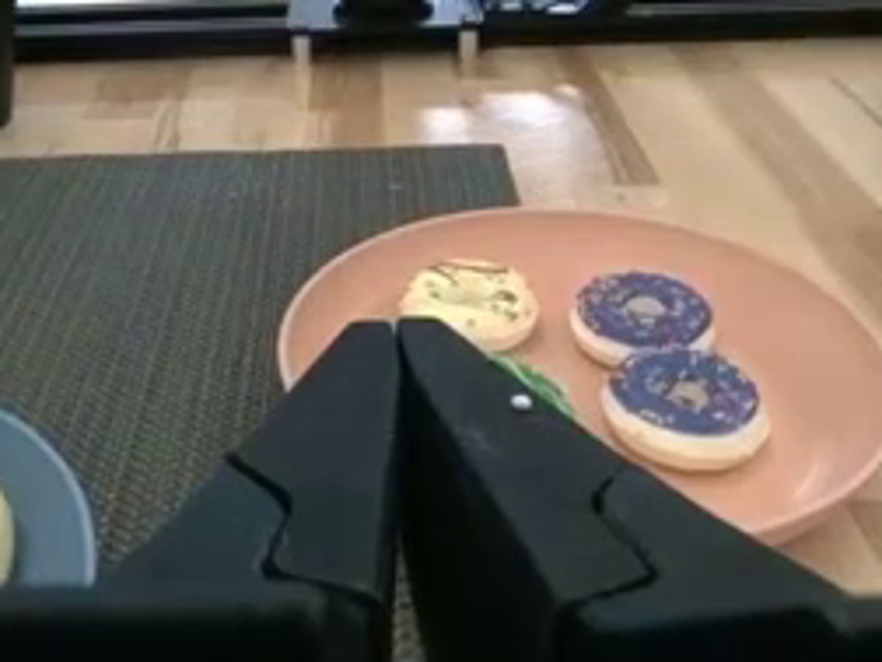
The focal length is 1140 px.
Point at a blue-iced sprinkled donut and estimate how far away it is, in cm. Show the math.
Position in the image: (645, 309)
Edges: (579, 308), (708, 308)
Size in the image = 708 - 579 = 129 px
Real size ~ 4.3 cm
Distance = focal length * real size / size in the image = 1140 * 4.3 / 129 = 38.0 cm
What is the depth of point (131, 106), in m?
0.637
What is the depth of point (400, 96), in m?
0.631
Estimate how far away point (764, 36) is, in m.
0.702
